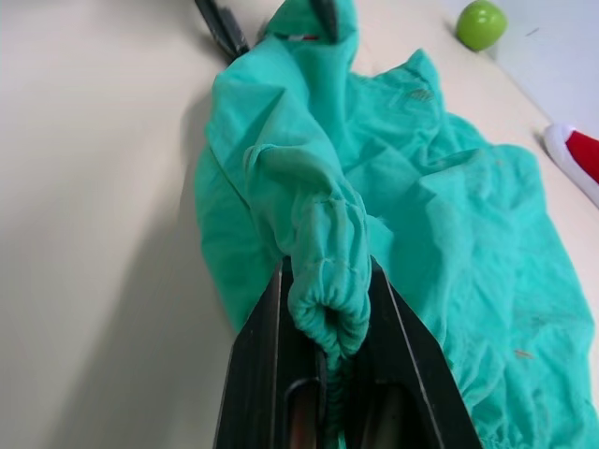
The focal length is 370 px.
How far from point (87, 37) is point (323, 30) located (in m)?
0.137

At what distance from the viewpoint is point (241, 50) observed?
0.772 ft

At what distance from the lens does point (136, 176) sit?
161mm

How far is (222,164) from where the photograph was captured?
0.154 m

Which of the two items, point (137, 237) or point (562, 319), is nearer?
point (137, 237)

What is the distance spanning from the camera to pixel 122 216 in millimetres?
147

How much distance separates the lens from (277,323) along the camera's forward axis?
6.2 cm

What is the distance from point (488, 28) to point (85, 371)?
65.1 centimetres

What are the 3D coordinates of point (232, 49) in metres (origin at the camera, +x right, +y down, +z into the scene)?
(-0.043, -0.109, 0.233)

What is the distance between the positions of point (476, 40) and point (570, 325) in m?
0.492

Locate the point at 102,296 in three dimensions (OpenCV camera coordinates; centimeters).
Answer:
(-6.8, 2.6, 12.7)

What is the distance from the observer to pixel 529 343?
0.608 ft

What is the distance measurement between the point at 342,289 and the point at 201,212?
0.329 feet

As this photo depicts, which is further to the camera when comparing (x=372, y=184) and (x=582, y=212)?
(x=582, y=212)

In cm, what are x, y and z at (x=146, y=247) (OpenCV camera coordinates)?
(-6.0, 1.0, 14.3)

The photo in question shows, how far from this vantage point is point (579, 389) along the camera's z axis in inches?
7.13

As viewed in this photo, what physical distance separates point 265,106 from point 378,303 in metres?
0.123

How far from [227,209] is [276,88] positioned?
6.4 cm

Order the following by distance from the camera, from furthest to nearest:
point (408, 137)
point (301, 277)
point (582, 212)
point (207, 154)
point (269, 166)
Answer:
point (582, 212) → point (408, 137) → point (207, 154) → point (269, 166) → point (301, 277)

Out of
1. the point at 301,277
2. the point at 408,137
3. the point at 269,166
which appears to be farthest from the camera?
the point at 408,137

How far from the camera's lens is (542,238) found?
26.3cm

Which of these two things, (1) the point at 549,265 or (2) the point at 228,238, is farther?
(1) the point at 549,265

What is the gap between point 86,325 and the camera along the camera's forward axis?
0.119 meters
